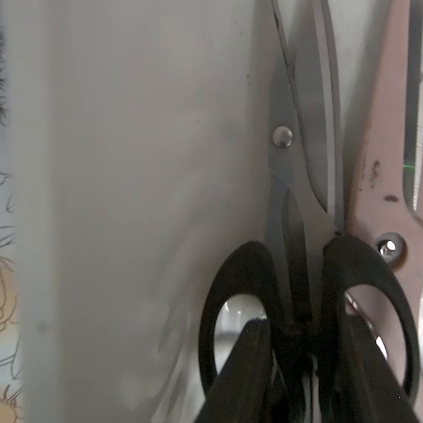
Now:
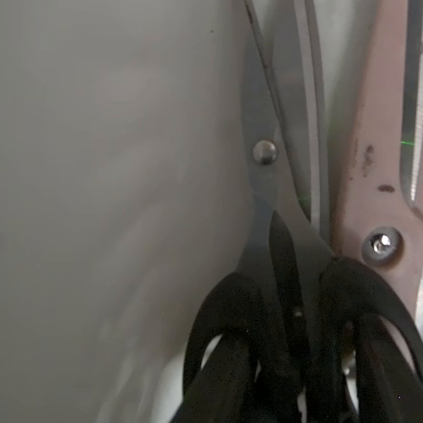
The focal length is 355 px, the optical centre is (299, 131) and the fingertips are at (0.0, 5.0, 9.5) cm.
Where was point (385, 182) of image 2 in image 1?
[390, 193]
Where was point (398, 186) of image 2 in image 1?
[402, 197]
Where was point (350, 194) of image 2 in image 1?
[359, 203]
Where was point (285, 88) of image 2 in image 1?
[307, 108]
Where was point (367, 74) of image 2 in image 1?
[374, 100]
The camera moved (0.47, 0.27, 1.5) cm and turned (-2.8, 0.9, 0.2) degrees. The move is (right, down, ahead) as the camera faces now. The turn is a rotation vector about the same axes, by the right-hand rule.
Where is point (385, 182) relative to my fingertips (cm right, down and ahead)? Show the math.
Same point in image 1: (390, 193)
Lens distortion: small
Without the rotation = (390, 193) rotated by (2.8, -0.9, -0.2) degrees = (384, 175)
Parallax in y = 175 - 182 = -7 px, too small to triangulate
Depth ≈ 9.1 cm
Right of the camera = (x - centre x) × depth / focal length = (385 - 299) × 9.1 / 355 = 2.2 cm
Down from the camera = (y - centre y) × depth / focal length = (182 - 131) × 9.1 / 355 = 1.3 cm
Offset = (right, down, depth) - fingertips = (2.2, 1.3, 9.1) - (0.0, 5.0, 9.5) = (2.2, -3.7, -0.4) cm
Would closing now pinch that exact spot? no
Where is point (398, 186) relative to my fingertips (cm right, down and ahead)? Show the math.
Same point in image 1: (402, 197)
Lens distortion: small
Without the rotation = (402, 197) rotated by (2.8, -0.9, -0.2) degrees = (395, 179)
Parallax in y = 179 - 186 = -7 px, too small to triangulate
Depth ≈ 9.2 cm
Right of the camera = (x - centre x) × depth / focal length = (398 - 299) × 9.2 / 355 = 2.6 cm
Down from the camera = (y - centre y) × depth / focal length = (186 - 131) × 9.2 / 355 = 1.4 cm
Offset = (right, down, depth) - fingertips = (2.6, 1.4, 9.2) - (0.0, 5.0, 9.5) = (2.6, -3.6, -0.3) cm
Would closing now pinch that exact spot? no
